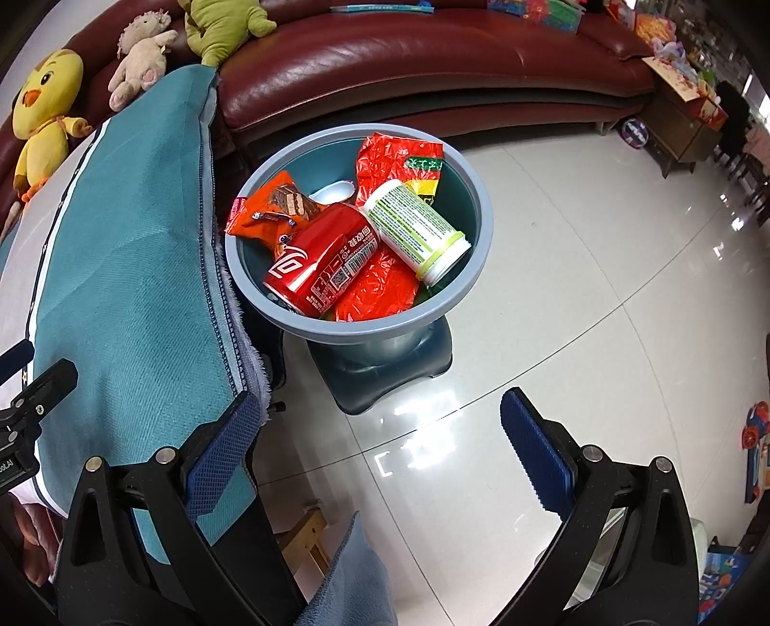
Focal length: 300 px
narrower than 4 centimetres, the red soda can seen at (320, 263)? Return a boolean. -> false
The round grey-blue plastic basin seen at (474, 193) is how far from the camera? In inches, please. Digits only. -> 9.5
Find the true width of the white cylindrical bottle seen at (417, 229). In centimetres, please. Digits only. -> 4.8
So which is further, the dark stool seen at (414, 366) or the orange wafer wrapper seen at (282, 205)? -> dark stool
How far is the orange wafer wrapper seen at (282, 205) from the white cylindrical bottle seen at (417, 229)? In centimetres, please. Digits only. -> 11.7
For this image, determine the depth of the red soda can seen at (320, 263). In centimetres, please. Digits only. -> 21.7
